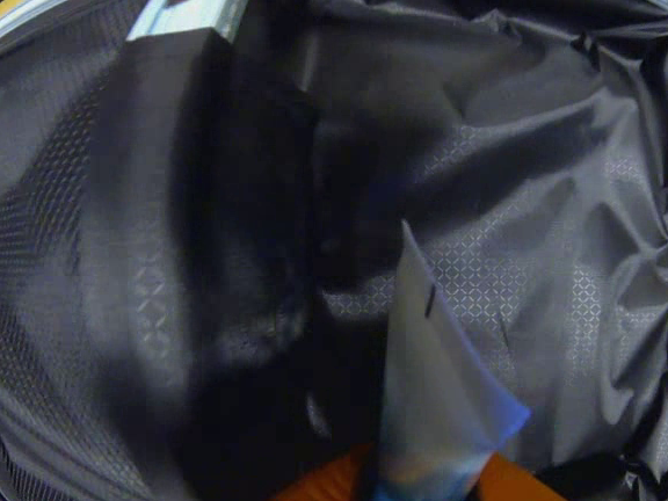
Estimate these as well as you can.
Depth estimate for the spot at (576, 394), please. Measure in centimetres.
Its depth is about 13.1 cm.
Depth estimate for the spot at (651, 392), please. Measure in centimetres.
Its depth is about 12.2 cm.
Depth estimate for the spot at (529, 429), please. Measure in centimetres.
Its depth is about 13.3 cm.
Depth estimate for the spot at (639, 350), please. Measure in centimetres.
Its depth is about 12.8 cm.
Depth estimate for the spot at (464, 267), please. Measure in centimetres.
Its depth is about 14.1 cm.
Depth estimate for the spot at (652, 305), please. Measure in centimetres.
Its depth is about 12.8 cm.
